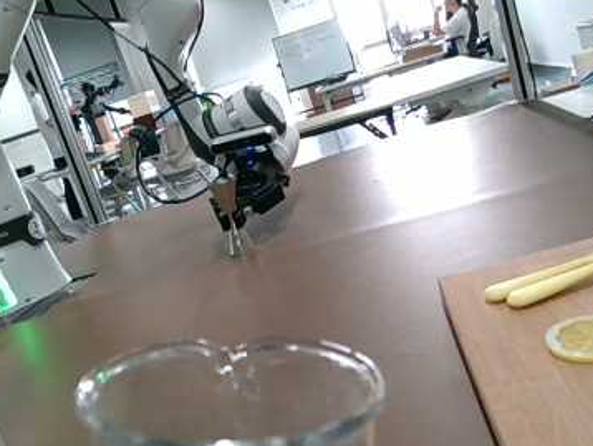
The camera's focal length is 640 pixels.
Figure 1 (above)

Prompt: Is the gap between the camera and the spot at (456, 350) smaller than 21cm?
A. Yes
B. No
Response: B. No

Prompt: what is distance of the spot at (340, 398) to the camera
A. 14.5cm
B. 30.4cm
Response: A. 14.5cm

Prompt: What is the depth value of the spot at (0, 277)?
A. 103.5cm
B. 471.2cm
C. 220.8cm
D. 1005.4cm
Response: A. 103.5cm

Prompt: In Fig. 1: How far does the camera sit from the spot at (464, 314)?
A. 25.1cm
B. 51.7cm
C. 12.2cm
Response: B. 51.7cm

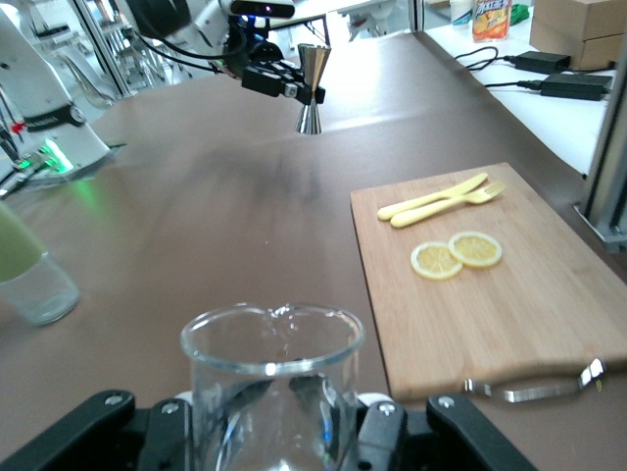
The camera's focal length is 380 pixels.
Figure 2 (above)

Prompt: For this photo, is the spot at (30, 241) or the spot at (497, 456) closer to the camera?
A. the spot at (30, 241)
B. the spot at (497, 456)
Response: B. the spot at (497, 456)

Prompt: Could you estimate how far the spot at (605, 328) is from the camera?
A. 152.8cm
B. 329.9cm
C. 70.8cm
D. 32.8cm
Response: D. 32.8cm

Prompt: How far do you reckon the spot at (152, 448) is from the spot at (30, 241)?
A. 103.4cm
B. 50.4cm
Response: B. 50.4cm

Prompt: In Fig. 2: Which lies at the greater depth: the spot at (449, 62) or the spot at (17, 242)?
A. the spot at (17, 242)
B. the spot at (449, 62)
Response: B. the spot at (449, 62)

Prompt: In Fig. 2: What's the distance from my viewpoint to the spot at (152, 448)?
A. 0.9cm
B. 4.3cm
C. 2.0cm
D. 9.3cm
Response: D. 9.3cm

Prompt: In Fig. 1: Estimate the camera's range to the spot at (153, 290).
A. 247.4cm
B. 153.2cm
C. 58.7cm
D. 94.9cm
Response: D. 94.9cm

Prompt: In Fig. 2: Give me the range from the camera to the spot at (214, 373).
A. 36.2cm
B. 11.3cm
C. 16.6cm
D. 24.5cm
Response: B. 11.3cm

